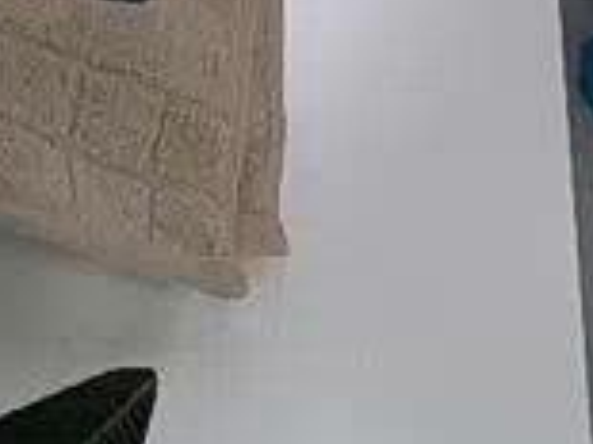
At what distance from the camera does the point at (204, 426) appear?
29.4 centimetres.
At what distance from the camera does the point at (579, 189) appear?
200.2 centimetres.
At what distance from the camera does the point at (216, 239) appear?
30.0 centimetres.
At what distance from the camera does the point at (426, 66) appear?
41.0 centimetres.
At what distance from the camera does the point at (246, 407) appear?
30.4 centimetres.
